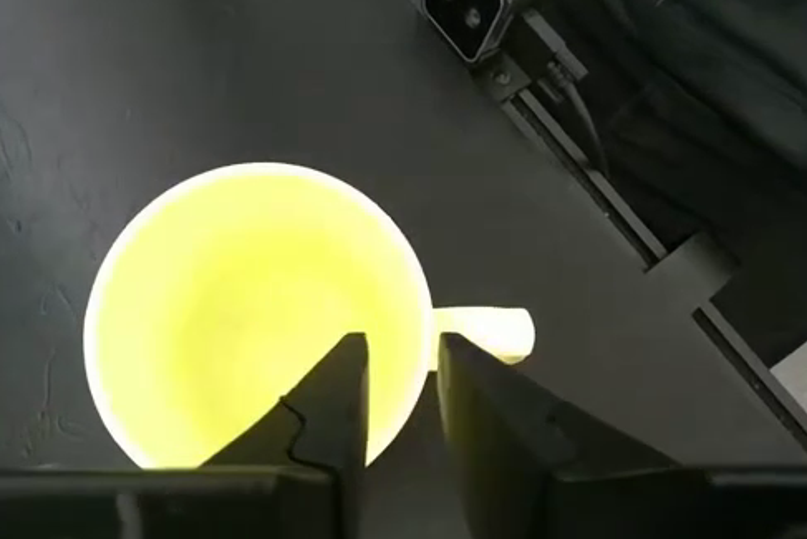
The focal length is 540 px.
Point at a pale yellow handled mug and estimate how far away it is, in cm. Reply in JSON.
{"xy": [260, 264], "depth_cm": 17.8}
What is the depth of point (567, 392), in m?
0.22
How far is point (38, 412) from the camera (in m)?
0.21
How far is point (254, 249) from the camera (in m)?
0.17
